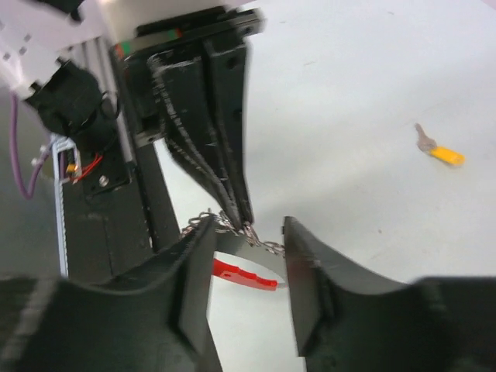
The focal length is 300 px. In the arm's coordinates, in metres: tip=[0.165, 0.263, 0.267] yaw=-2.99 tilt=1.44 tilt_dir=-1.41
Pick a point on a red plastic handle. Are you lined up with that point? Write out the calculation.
Red plastic handle: pixel (231, 273)
Going straight down, the gripper lands at: (271, 311)
Gap right in the picture: about -0.028 m
Gap up in the picture: about 0.009 m
Picture right, in the arm's axes = (cos(yaw), sin(yaw)) = (cos(-2.99), sin(-2.99)) = (-0.989, -0.151)
Picture up, in the arm's axes = (-sin(yaw), cos(yaw)) = (0.151, -0.989)
Move = gap right * picture right + gap up * picture up = -0.028 * (-0.989, -0.151) + 0.009 * (0.151, -0.989) = (0.029, -0.005) m
New position = tip + move = (0.165, 0.263) + (0.029, -0.005) = (0.194, 0.258) m
Distance to move = sqrt(0.029^2 + (-0.005)^2) = 0.029 m
Lined up (within 0.02 m)? 0.029 >= 0.02, so no
